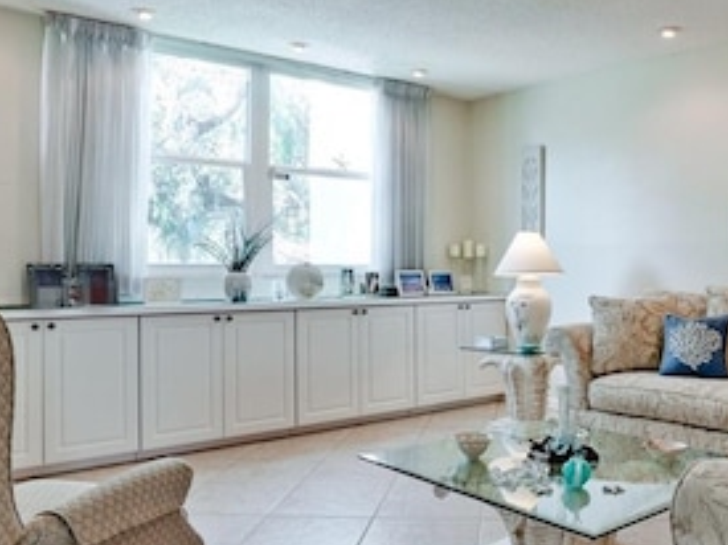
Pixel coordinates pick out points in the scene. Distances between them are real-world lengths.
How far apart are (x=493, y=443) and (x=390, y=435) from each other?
1.97m

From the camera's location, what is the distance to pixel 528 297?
4.49 metres

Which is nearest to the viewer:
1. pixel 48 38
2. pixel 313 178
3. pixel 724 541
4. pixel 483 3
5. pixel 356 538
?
pixel 724 541

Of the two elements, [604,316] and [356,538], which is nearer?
[356,538]

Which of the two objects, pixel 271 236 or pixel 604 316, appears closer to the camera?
pixel 604 316

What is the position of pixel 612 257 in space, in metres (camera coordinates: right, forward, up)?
(1.78, 4.94, 0.10)

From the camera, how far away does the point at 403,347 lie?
5.25 meters

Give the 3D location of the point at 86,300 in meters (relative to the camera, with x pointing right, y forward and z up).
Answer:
(-1.48, 4.60, -0.15)

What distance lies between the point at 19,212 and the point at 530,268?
294 centimetres

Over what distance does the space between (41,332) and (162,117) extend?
1.58 metres

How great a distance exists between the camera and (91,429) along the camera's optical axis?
4.29 meters

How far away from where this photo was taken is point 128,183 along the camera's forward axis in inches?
187

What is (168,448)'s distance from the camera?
4.52 meters

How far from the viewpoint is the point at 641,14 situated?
374cm

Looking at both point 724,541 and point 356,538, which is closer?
point 724,541

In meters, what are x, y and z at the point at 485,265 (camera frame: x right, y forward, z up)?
(1.06, 6.10, 0.06)

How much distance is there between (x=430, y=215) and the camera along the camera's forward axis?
6.02m

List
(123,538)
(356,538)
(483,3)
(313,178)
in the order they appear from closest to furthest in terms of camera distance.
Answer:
(123,538) < (356,538) < (483,3) < (313,178)

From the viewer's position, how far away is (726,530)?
113cm

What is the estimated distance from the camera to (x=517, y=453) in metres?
2.67

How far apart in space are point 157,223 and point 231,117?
0.86 meters

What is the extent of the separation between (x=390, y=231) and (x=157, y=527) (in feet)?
12.7

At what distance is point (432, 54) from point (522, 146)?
4.11ft
